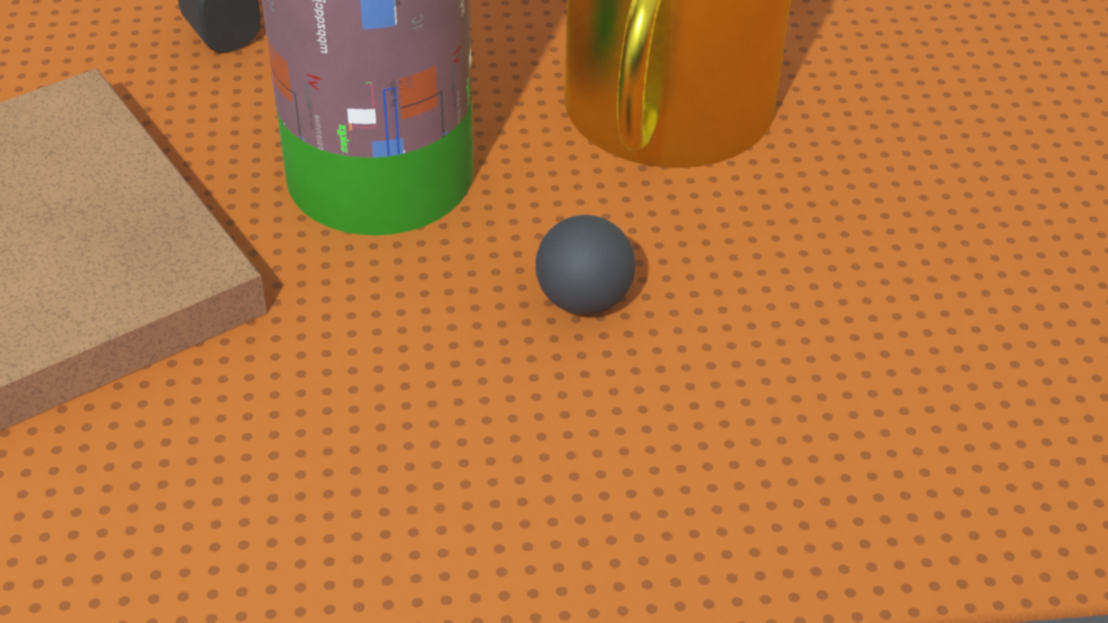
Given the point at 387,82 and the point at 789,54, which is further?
the point at 789,54

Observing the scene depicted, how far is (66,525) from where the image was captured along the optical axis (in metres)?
0.537

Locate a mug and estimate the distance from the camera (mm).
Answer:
[686,78], 636 mm

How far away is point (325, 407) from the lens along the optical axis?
22.63 inches

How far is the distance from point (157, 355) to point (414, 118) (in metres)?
0.127

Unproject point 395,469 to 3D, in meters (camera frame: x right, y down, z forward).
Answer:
(-0.054, 0.054, 0.556)

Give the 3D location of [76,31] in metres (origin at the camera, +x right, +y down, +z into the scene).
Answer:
(-0.213, -0.125, 0.726)

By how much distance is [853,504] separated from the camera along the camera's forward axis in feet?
1.801

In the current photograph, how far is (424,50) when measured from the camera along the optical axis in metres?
0.583

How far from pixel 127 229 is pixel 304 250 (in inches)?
2.63

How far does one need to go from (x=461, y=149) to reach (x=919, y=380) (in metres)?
0.195

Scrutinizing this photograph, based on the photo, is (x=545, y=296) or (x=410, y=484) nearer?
(x=410, y=484)

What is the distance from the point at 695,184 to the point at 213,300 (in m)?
0.201

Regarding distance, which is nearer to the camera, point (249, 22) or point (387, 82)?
point (387, 82)

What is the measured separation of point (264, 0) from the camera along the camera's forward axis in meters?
0.585

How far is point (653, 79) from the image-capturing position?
0.638m

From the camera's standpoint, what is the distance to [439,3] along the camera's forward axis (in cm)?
57.5

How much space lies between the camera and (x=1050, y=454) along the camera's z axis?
0.566 meters
